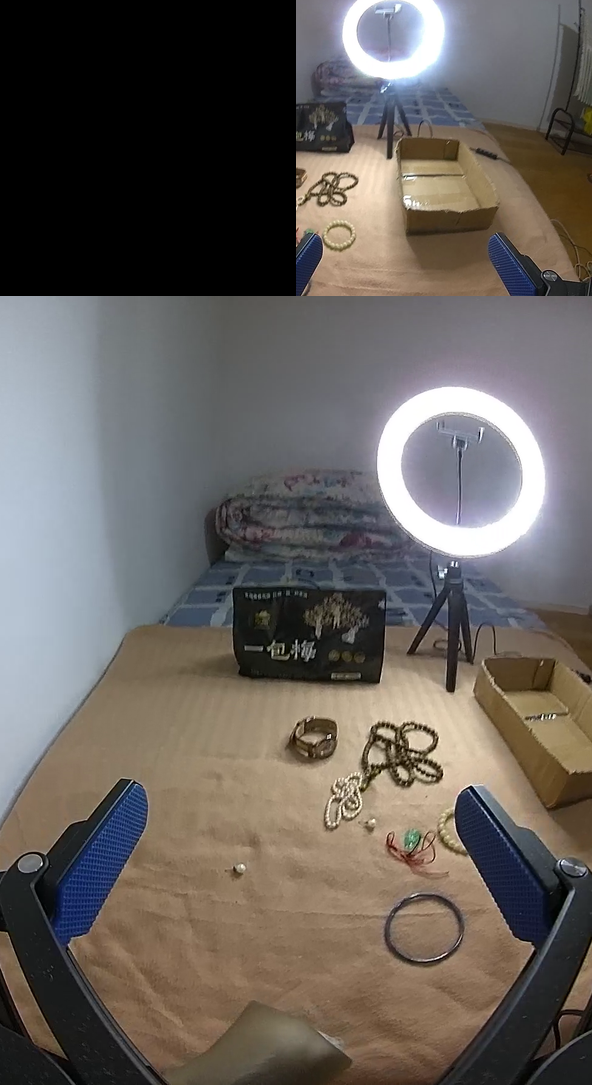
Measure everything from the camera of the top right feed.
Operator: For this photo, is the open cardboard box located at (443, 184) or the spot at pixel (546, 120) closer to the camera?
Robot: The open cardboard box located at (443, 184)
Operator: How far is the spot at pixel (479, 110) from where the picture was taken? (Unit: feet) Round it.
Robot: ~6 ft
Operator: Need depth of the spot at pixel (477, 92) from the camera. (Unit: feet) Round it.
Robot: ~6 ft
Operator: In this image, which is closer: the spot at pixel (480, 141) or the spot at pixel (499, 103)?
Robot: The spot at pixel (480, 141)
